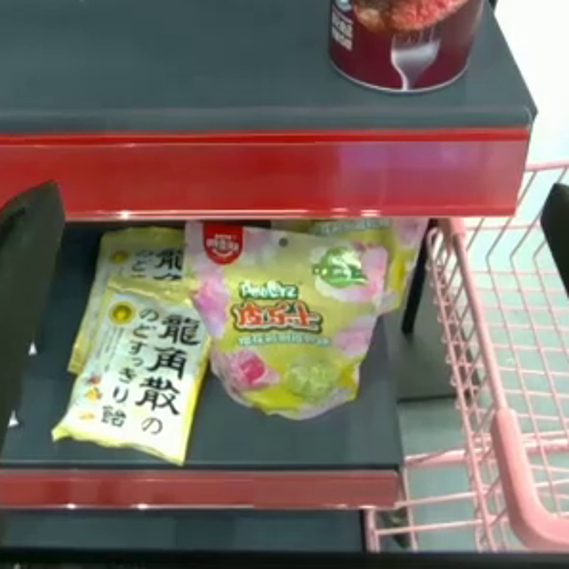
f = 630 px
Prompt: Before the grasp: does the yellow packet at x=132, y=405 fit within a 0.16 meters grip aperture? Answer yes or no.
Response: yes

